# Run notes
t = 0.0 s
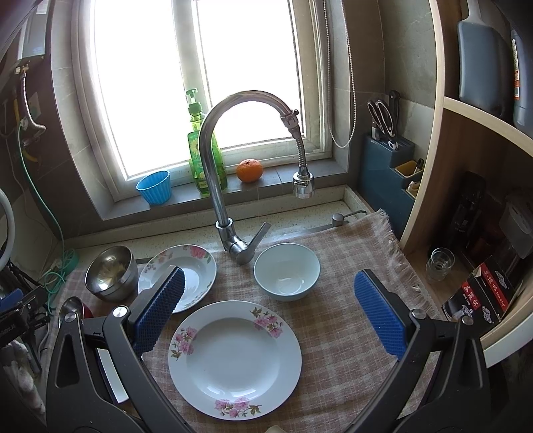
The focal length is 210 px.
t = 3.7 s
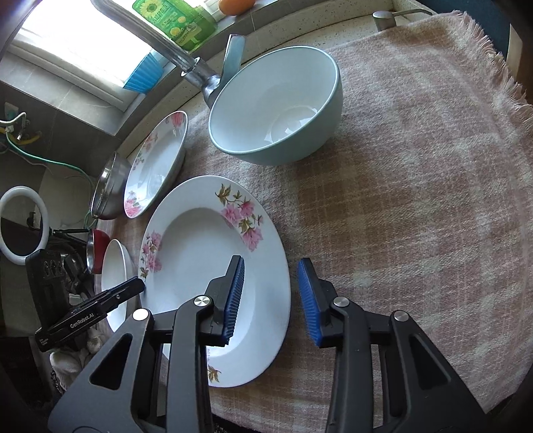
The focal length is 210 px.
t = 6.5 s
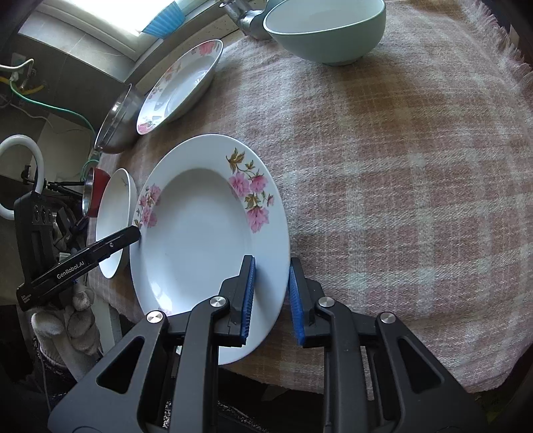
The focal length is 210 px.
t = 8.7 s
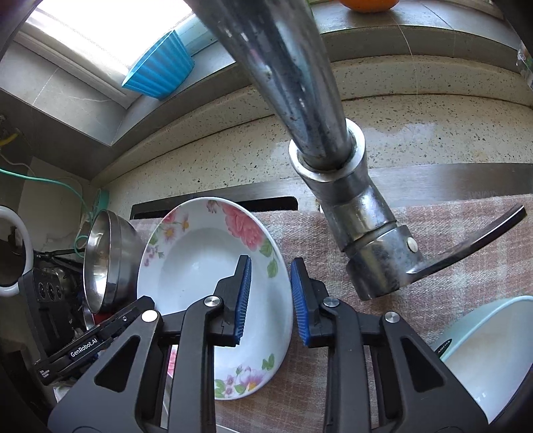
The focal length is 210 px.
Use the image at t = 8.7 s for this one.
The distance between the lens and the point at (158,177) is 34 cm.
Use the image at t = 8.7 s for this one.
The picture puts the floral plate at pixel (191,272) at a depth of 19 cm.
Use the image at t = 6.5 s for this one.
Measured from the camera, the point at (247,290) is 9 cm away.
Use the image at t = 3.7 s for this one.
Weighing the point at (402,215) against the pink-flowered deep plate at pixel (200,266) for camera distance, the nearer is the point at (402,215).
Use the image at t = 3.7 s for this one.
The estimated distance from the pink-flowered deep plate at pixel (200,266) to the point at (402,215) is 18 cm.
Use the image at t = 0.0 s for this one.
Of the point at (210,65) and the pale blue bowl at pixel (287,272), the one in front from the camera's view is the pale blue bowl at pixel (287,272).
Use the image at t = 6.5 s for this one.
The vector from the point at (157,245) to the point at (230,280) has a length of 15 cm.
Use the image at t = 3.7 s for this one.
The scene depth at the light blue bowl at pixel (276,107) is 17 cm.
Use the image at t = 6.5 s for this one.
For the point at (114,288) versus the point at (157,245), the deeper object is the point at (114,288).
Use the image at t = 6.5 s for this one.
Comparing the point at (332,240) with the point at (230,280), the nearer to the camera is the point at (230,280).
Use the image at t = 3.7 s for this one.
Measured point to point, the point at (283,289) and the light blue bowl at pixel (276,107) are 16 cm apart.
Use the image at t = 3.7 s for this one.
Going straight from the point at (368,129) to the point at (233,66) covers 15 cm.
